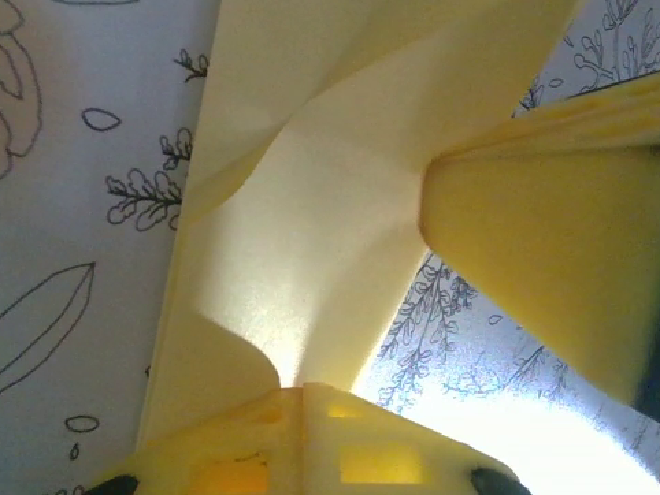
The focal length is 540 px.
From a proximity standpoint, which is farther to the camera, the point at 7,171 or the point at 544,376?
the point at 544,376

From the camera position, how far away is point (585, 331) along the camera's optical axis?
0.242 feet

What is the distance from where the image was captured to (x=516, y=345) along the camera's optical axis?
0.482ft

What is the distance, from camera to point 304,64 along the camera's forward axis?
0.08 m

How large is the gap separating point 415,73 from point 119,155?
54 mm

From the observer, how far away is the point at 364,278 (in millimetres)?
100

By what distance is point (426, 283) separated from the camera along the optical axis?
0.12 m

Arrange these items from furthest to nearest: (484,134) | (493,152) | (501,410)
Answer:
(501,410), (484,134), (493,152)

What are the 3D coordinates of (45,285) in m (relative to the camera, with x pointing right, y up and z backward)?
(-0.035, -0.005, -0.064)

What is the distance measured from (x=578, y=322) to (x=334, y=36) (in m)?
0.06

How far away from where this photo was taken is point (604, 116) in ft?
0.27

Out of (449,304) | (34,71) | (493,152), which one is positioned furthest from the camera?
(449,304)

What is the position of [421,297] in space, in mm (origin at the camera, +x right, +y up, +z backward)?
(19, -10, -114)

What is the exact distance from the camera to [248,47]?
7.4cm

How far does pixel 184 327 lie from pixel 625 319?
2.32 inches

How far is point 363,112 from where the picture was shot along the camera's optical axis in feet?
0.29

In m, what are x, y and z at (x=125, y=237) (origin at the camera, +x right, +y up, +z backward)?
(-0.027, 0.001, -0.069)

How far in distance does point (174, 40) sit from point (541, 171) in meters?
0.05

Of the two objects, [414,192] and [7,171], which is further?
[414,192]

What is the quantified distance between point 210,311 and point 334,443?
2.6 cm

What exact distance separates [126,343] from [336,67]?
0.172 feet

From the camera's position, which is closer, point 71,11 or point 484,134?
point 71,11

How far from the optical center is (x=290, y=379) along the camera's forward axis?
94 millimetres
